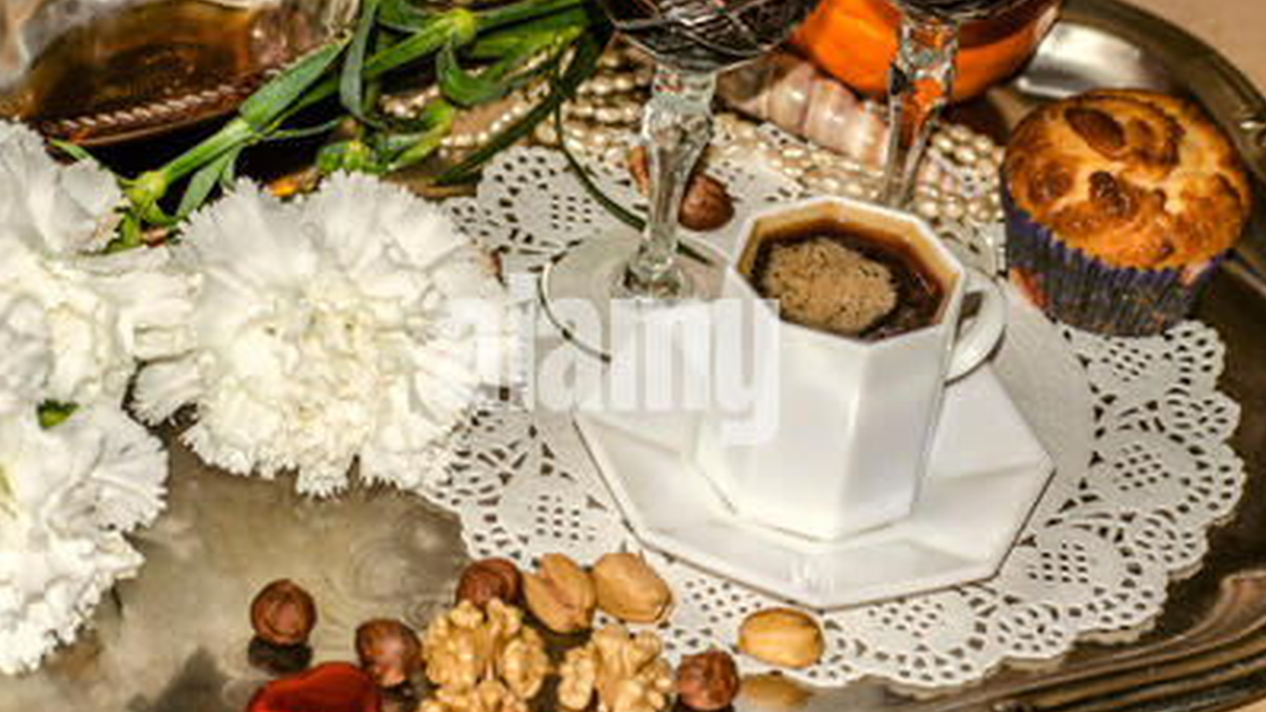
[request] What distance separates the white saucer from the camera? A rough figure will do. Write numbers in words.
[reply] Seventy-three centimetres
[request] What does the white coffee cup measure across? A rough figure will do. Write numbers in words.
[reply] Six centimetres
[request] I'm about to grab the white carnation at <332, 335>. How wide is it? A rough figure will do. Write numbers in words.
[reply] Ten centimetres
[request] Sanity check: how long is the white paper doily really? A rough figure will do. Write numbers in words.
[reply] Twenty-one centimetres
